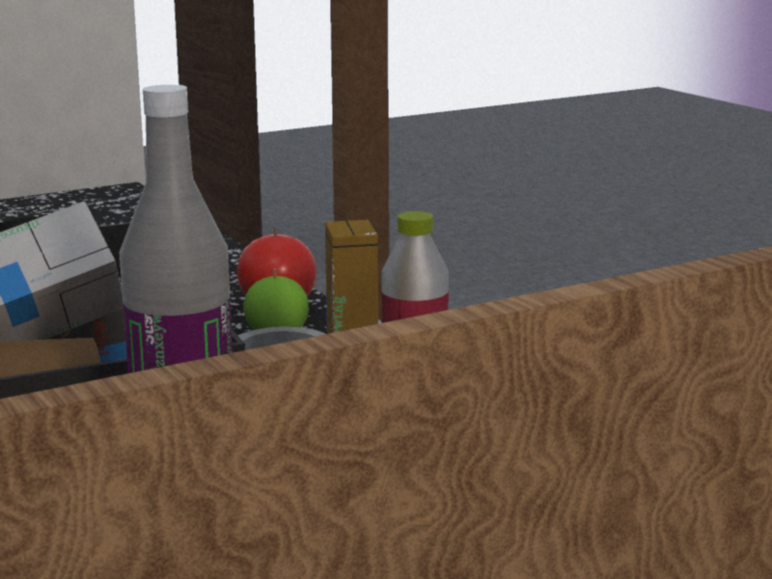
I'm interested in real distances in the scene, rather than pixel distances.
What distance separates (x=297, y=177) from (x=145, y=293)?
444.3 centimetres

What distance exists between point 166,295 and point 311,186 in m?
4.288

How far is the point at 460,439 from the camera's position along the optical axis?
70.6 cm

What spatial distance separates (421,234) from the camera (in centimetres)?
110.6

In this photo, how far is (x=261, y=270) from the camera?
133.9 cm

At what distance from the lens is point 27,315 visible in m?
1.105

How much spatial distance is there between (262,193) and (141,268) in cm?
419.7

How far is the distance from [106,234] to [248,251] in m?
0.168

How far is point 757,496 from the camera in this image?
0.840m

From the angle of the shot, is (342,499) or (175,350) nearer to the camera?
(342,499)

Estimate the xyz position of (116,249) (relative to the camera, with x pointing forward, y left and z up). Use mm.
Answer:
(1423, 289, 43)

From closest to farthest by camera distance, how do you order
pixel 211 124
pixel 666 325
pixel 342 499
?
pixel 342 499
pixel 666 325
pixel 211 124

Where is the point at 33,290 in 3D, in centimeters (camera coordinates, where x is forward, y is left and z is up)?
(108.7, 28.9, -0.1)

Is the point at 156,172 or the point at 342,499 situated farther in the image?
the point at 156,172

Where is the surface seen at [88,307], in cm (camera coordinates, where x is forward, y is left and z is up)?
(113.8, 25.5, -1.5)

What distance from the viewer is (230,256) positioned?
156.1 centimetres

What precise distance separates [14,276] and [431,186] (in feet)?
13.529

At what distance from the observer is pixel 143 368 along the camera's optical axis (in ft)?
3.073

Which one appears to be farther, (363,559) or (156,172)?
(156,172)

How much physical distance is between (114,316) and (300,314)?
17.8cm

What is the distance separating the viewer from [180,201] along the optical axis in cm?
91.2

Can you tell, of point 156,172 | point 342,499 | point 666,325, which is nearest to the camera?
point 342,499

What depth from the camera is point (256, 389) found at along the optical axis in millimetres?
634
